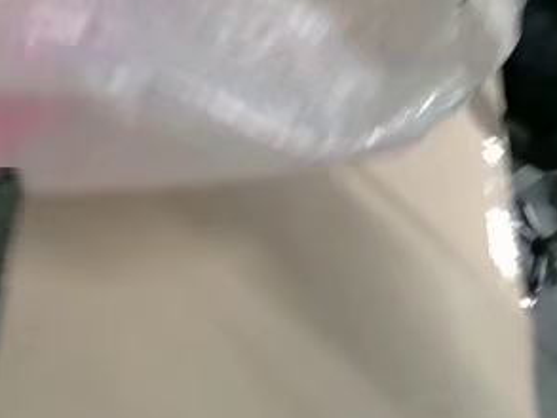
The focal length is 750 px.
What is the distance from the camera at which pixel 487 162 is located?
16.98 inches

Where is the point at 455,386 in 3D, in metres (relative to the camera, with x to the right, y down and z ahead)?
(0.064, 0.064, 0.287)

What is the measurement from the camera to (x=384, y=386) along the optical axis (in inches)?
10.13

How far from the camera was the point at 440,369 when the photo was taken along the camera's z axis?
11.26 inches

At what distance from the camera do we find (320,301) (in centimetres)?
25.9

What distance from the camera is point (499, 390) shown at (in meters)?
0.307

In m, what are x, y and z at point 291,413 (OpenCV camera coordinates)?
(0.003, 0.058, 0.222)

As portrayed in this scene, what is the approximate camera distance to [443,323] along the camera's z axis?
305mm

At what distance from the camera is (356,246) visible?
292mm

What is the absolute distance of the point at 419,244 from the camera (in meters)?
0.327

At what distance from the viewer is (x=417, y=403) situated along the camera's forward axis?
10.42 inches
